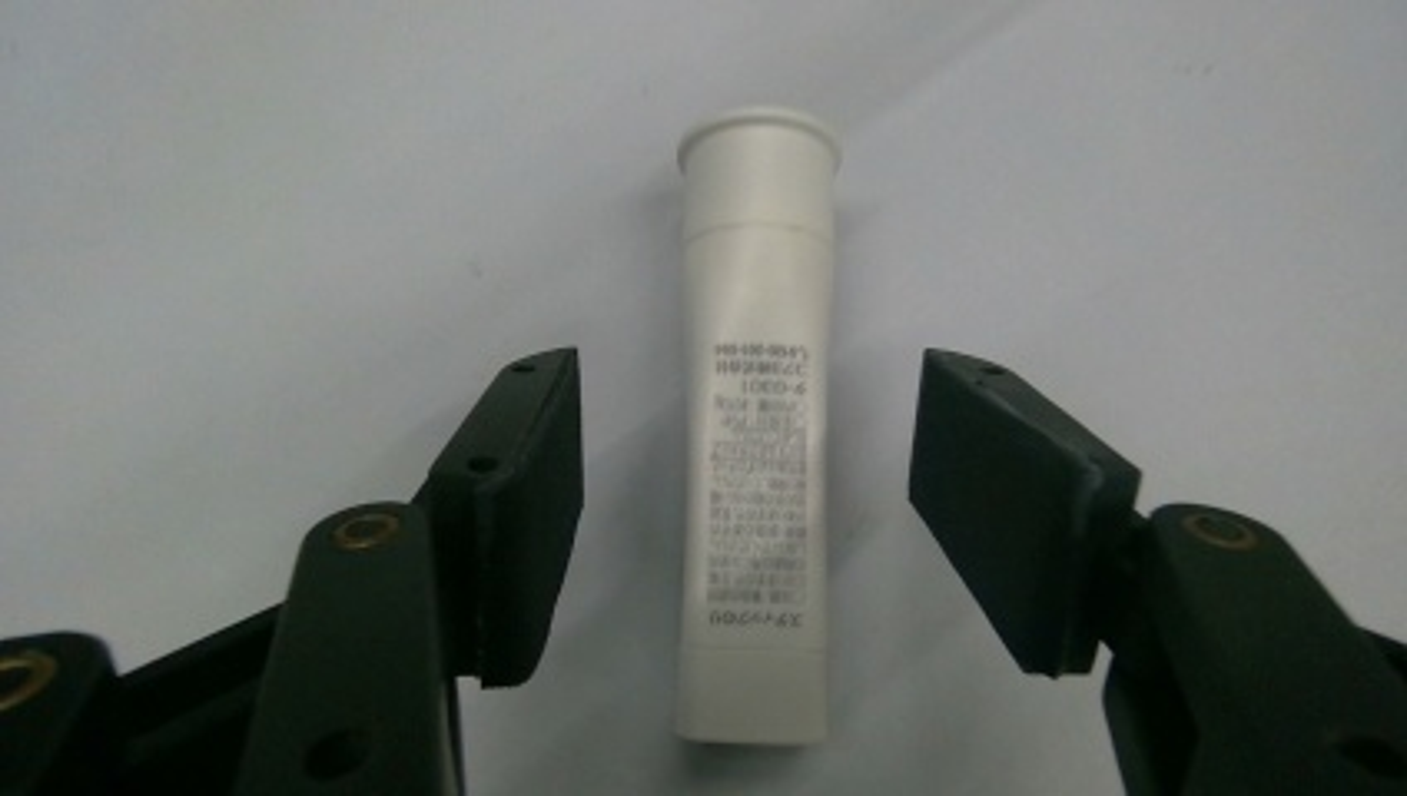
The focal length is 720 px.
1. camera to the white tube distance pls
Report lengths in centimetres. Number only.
10.7
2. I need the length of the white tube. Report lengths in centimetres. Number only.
9.0
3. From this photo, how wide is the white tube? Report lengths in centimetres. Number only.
1.9
